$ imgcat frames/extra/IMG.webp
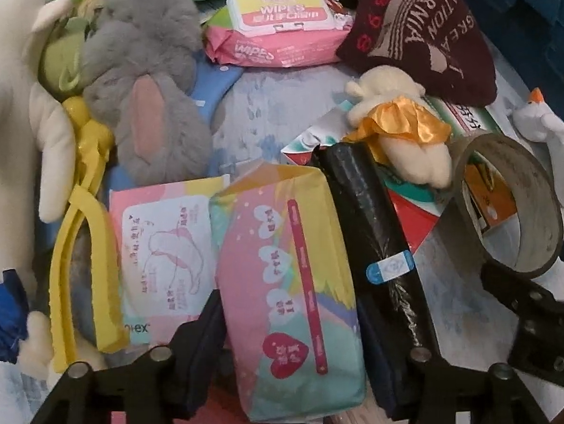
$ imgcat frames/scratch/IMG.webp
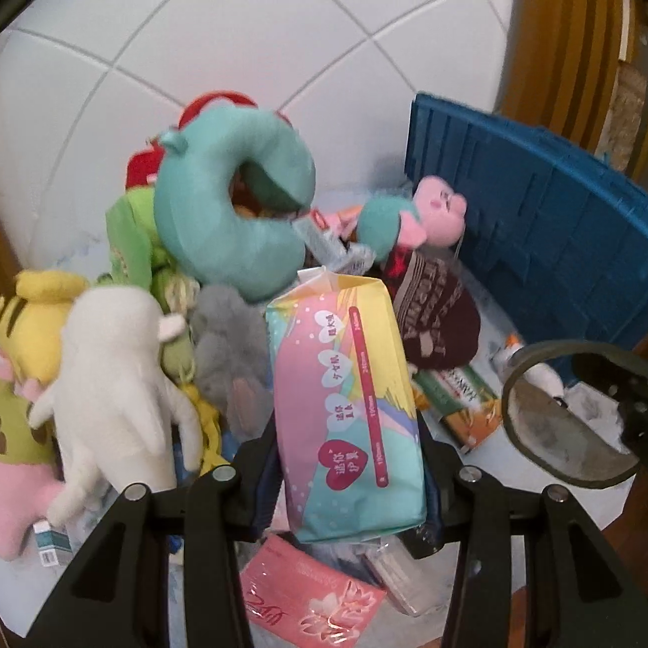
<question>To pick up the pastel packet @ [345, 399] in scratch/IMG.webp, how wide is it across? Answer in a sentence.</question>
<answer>The estimated width of the pastel packet @ [345, 399] in scratch/IMG.webp is 0.043 metres.</answer>
